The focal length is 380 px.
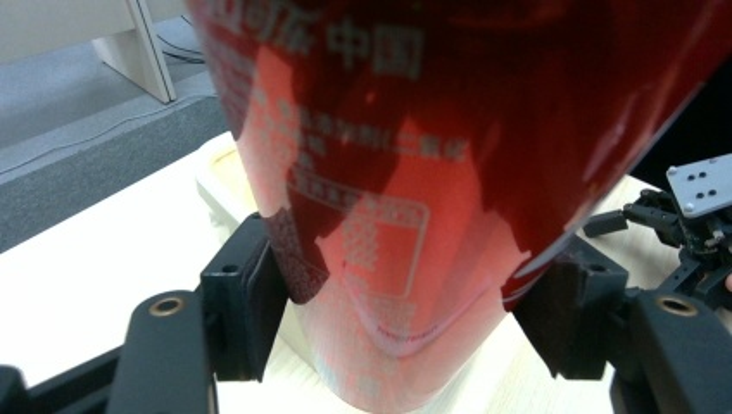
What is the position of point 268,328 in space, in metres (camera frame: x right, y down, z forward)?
(-0.021, 0.027, 0.082)

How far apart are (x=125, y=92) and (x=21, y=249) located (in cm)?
166.5

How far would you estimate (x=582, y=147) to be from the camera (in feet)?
0.13

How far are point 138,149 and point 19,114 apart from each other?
1.921ft

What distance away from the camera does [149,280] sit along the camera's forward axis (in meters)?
0.34

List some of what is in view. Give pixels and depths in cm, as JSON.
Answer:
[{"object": "can", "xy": [432, 188], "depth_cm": 4.2}]

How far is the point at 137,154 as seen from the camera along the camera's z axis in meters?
1.42

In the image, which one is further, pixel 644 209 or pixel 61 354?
pixel 644 209

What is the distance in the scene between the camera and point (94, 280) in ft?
1.08

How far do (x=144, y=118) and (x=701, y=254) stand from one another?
1.81 m

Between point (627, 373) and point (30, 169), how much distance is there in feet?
5.82

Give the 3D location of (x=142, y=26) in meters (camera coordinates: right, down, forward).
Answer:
(-0.859, -0.694, 1.427)

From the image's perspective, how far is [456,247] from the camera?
0.161 ft

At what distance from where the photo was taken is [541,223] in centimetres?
4.9

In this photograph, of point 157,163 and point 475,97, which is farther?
point 157,163

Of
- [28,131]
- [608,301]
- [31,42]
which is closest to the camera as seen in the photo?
[608,301]

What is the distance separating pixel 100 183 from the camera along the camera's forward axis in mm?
1303

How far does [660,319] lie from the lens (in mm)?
60
